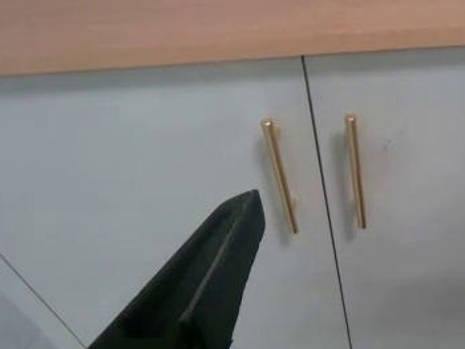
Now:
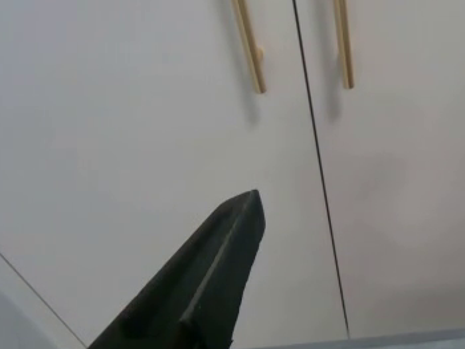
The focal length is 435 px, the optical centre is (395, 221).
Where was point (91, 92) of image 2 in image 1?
[161, 232]
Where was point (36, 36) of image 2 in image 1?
[126, 201]
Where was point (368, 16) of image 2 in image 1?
[378, 177]
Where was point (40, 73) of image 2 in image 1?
[125, 223]
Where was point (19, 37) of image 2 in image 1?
[114, 202]
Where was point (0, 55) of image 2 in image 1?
[99, 213]
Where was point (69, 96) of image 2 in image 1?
[145, 235]
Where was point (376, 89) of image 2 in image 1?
[384, 221]
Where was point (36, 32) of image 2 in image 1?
[126, 199]
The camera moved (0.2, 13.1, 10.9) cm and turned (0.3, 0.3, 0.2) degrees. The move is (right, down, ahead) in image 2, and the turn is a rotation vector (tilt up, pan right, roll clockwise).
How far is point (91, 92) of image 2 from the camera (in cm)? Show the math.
In image 1: (161, 232)
Lens distortion: small
Corrected for the turn = (161, 232) rotated by (-0.3, -0.3, -0.2) degrees = (158, 235)
Shift in y = 235 - 92 = 143 px
Pixels from centre = 235 - 221 = 14 px
Depth = (focal length · move down - pixels from centre · move ahead) / shift = (435 · 13.1 - 14 · 10.9) / 143 = (5698.5 - 152.6) / 143 = 5545.9 / 143 = 38.8 cm
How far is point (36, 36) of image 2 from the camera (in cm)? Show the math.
In image 1: (126, 201)
Lens distortion: too large to triangulate
Depth by eye ≈ 34.3 cm
